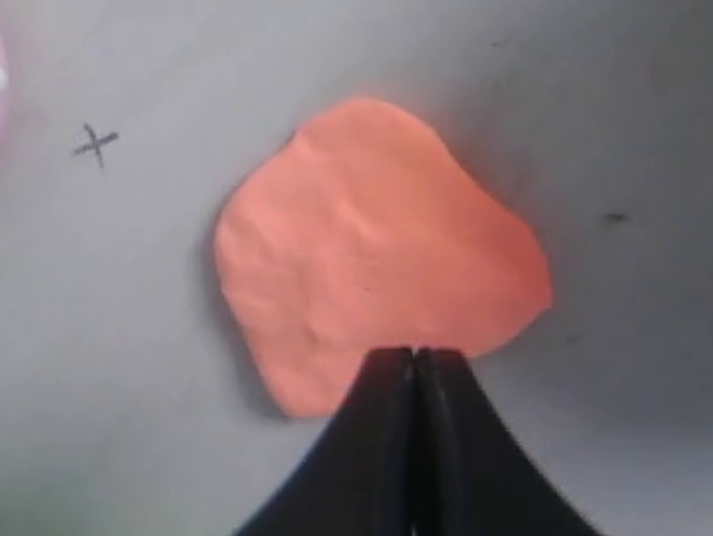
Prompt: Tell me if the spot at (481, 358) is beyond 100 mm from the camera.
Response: yep

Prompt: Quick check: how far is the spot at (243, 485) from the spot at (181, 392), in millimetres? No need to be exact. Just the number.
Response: 27

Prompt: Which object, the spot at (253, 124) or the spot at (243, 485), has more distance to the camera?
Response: spot at (243, 485)

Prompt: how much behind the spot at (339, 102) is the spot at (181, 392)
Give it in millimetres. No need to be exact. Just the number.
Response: 31

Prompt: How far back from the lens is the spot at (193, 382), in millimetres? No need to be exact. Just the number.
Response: 196

